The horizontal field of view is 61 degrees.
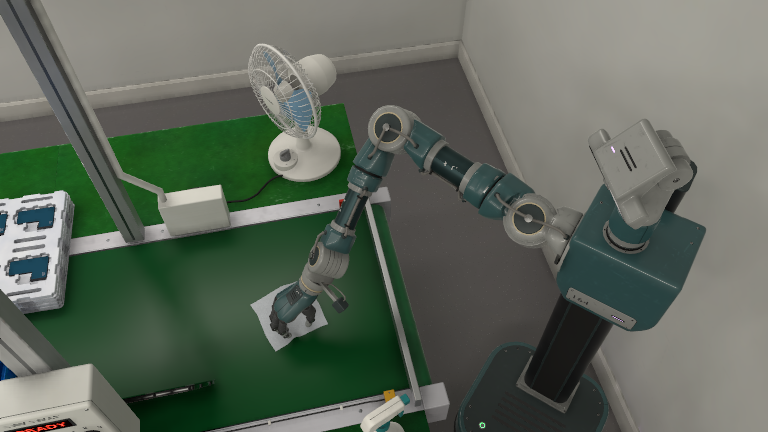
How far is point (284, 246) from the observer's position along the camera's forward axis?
1.718 metres

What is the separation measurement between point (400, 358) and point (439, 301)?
37.68 inches

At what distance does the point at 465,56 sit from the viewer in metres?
3.185

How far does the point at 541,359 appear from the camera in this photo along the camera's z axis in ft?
6.052

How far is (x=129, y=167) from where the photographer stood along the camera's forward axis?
1.874 meters

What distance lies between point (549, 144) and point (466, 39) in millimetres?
991

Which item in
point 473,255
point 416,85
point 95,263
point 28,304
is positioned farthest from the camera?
point 416,85

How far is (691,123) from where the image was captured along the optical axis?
1.557m

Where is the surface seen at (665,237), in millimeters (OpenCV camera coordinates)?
(500, 38, 1161)

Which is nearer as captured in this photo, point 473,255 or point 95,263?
point 95,263

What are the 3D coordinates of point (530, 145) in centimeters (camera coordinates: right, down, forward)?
(58.0, -27.9, 258.7)

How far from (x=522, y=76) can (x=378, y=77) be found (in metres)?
0.890

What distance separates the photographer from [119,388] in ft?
4.868

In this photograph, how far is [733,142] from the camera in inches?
56.04

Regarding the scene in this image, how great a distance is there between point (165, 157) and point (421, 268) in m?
1.091

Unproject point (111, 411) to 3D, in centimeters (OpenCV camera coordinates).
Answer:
(-43.1, 30.9, 103.3)

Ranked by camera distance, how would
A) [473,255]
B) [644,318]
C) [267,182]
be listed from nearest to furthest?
[644,318], [267,182], [473,255]

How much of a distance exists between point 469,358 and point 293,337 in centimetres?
96.8

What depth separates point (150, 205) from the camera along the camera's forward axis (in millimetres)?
1793

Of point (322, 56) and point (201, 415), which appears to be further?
point (322, 56)

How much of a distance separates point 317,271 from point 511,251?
1370mm

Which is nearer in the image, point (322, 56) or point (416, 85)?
point (322, 56)

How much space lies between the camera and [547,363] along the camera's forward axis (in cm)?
184.0
